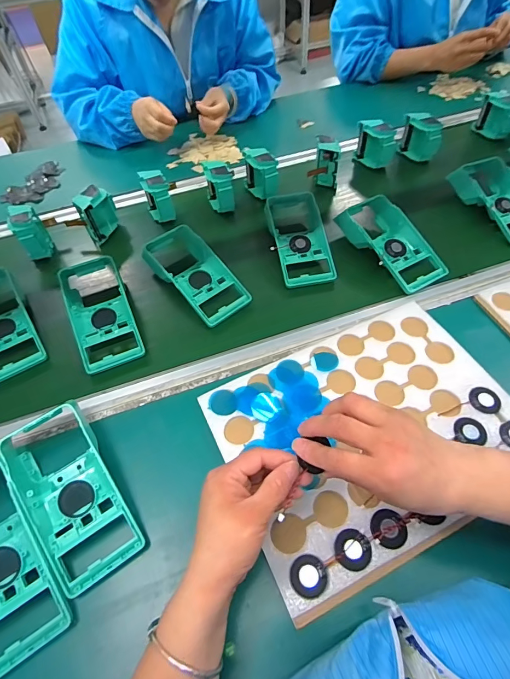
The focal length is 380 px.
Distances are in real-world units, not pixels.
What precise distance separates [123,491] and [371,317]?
0.383m

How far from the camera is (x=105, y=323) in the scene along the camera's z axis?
1.782ft

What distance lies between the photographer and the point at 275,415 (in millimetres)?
440

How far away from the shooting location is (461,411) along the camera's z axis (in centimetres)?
43.6

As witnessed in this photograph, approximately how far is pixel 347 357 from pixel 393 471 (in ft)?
0.751

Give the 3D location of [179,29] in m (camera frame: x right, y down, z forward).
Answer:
(-0.172, -0.711, 0.863)

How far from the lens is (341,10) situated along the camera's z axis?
1030 mm

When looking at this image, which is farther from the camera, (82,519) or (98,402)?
(98,402)

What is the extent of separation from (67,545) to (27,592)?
1.85 inches

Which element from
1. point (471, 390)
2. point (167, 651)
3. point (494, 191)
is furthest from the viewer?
point (494, 191)

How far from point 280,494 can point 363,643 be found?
105mm

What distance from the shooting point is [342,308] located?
579mm

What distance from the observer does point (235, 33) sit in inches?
35.38

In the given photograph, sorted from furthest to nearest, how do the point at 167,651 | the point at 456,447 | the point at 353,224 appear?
the point at 353,224
the point at 456,447
the point at 167,651

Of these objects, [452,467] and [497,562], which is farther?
[497,562]

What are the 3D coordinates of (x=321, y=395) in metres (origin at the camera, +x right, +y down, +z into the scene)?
(0.080, 0.068, 0.454)

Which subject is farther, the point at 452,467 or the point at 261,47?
the point at 261,47

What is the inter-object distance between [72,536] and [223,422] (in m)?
0.186

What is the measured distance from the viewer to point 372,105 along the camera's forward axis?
3.525 ft

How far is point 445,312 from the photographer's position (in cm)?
54.3

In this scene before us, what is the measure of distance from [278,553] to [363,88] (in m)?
1.208

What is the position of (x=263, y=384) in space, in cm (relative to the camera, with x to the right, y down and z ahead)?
(1.0, 5.6, 46.3)

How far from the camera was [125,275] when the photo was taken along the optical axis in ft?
2.143
